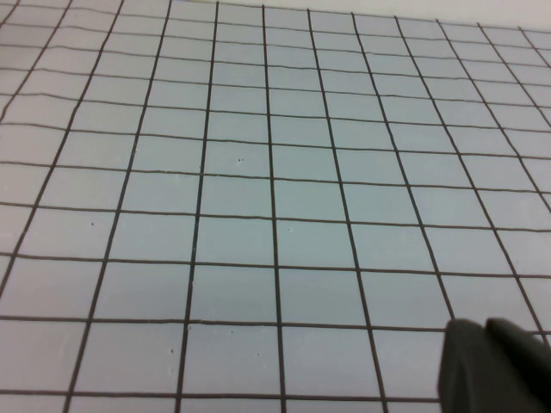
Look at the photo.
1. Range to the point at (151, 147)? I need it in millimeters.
approximately 424 mm
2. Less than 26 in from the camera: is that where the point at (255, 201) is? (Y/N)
Y
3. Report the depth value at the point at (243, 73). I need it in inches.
approximately 20.6 in
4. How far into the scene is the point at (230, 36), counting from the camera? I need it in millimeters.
approximately 573 mm
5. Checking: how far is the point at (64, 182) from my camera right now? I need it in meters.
approximately 0.382 m
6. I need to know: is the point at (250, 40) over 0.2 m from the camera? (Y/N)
Y
